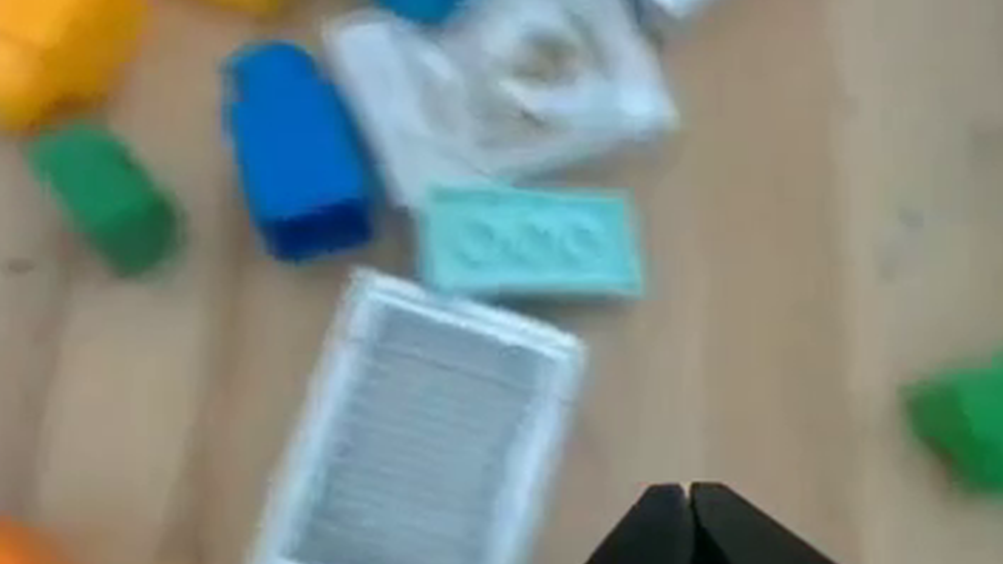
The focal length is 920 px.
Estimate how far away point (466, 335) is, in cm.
25.9
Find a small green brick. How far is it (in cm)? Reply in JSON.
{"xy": [114, 202], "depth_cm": 24.4}
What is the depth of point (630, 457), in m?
0.274
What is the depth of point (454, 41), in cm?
28.3
